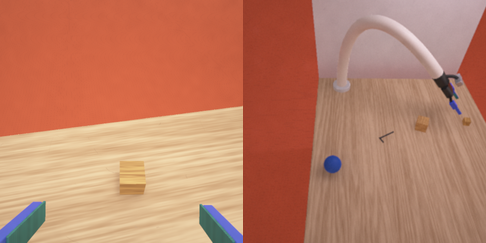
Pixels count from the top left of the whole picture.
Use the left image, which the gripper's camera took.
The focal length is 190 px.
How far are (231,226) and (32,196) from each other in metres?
0.203

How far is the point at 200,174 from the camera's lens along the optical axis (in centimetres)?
23.9

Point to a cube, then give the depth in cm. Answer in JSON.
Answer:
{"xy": [132, 177], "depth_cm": 20.5}

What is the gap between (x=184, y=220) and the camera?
0.202m

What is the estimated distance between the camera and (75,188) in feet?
0.741

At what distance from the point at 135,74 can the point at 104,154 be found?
164.5cm

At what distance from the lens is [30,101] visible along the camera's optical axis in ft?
5.022

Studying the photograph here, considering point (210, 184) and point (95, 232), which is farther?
point (210, 184)

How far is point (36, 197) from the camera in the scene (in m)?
0.219

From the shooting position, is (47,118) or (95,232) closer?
(95,232)

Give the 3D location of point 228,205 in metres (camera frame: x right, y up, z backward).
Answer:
(0.122, -0.096, -0.213)

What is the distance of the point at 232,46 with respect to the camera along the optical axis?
228.3 centimetres

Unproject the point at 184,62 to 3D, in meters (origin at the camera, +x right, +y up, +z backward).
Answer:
(0.671, 0.629, -1.994)

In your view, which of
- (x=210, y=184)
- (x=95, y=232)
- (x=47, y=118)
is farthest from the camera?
(x=47, y=118)

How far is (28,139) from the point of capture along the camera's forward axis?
0.275m

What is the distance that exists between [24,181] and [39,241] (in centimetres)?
7.1

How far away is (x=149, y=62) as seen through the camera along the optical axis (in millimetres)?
1979

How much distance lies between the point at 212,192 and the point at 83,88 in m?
1.541
